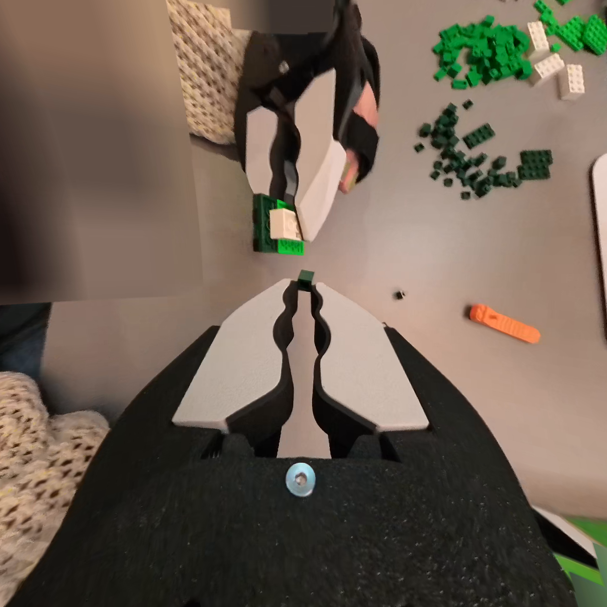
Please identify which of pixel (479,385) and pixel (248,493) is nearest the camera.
pixel (248,493)

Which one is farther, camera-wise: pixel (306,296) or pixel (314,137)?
pixel (306,296)

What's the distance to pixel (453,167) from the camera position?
10.3 inches

